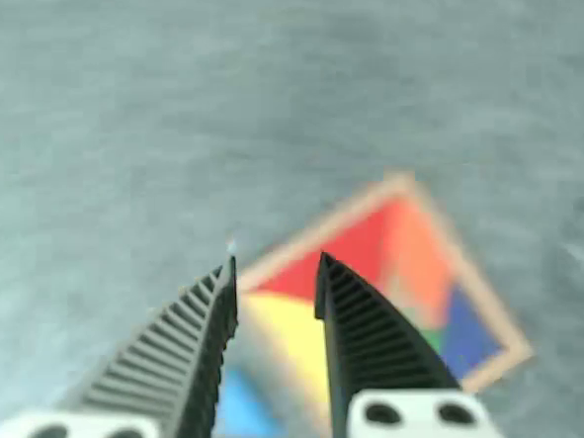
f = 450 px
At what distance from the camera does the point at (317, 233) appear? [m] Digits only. 0.239
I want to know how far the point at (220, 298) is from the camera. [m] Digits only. 0.109
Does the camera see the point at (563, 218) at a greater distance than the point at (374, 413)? yes
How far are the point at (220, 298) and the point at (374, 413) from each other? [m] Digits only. 0.048
